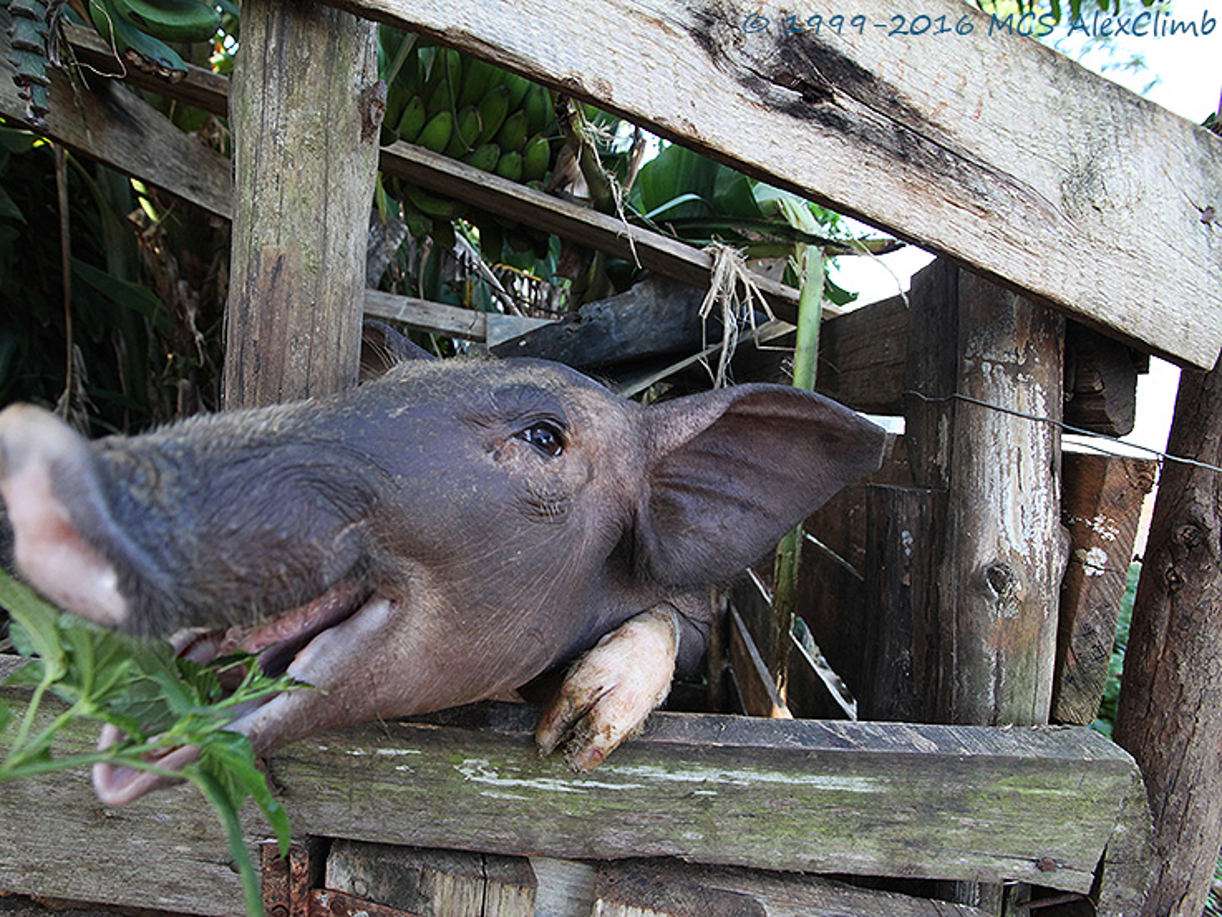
Estimate the camera's range to the vertical wooden post at (987, 501). [millimetres]
The camera is 814 mm from the vertical wooden post at (987, 501).
Between the vertical wooden post at (987, 501) and the bunch of green bananas at (466, 135), how far is it? [millimetres]
~854 mm
How far are the weathered wooden plank at (737, 793) and the spot at pixel (828, 116) from each other? [millimetres]
I'd say 541 mm.
